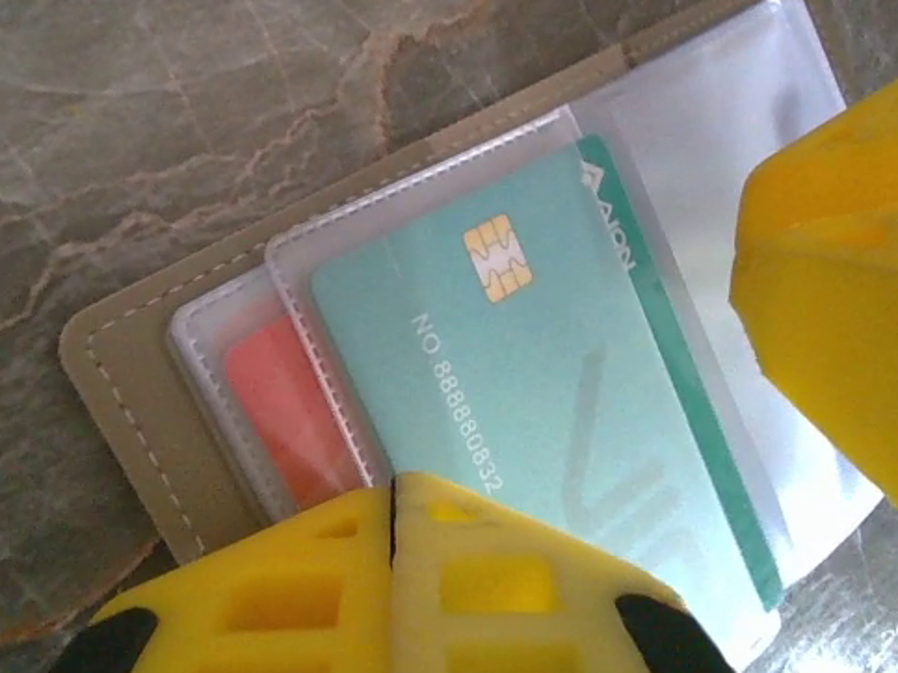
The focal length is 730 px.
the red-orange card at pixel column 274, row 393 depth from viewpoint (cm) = 9.3
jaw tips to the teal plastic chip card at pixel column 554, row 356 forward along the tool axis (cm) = 2.1
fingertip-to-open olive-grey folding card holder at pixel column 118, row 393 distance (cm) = 3.9
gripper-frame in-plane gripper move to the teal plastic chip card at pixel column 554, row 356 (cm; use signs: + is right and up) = [2.2, 1.0]
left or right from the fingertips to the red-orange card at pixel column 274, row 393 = left
